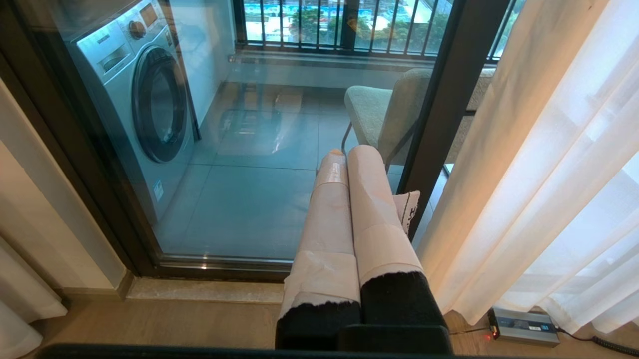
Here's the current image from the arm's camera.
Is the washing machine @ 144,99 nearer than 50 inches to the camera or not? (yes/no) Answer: yes
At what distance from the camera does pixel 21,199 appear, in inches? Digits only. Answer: 32.6
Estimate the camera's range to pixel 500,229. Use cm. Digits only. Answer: 71.0
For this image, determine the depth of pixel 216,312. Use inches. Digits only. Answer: 46.0
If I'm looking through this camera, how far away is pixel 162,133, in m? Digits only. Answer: 0.851
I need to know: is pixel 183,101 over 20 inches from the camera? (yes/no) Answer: yes
